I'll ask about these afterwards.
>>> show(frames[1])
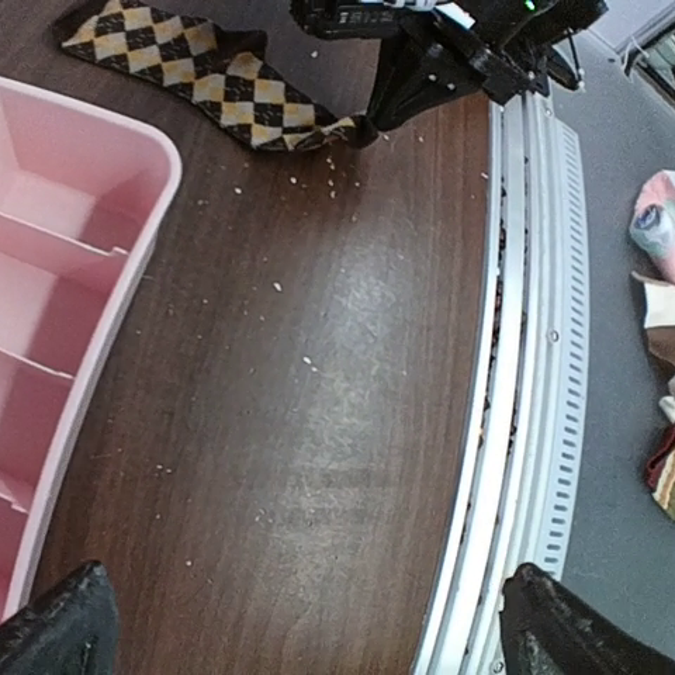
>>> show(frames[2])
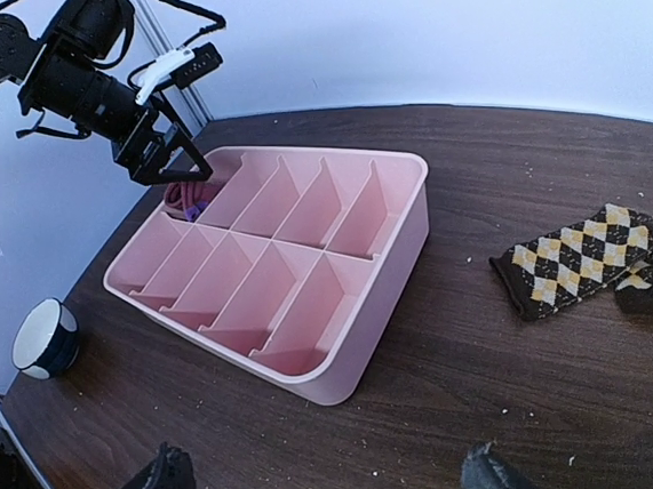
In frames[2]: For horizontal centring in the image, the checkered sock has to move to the left.
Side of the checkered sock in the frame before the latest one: left.
